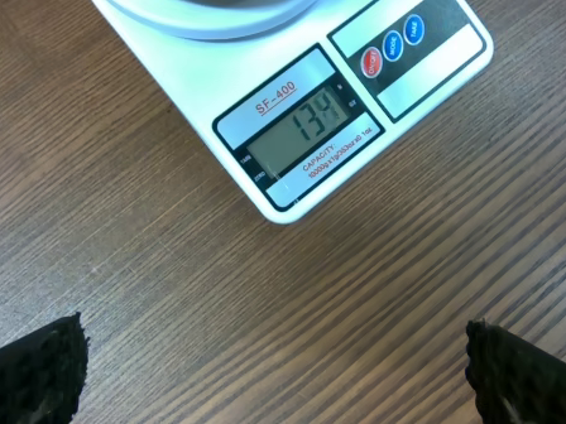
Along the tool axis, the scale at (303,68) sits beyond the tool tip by 14 centimeters.
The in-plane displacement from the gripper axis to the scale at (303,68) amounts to 1 centimeter right and 4 centimeters up.
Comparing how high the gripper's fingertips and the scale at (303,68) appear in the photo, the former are lower.
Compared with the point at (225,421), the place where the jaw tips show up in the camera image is higher.
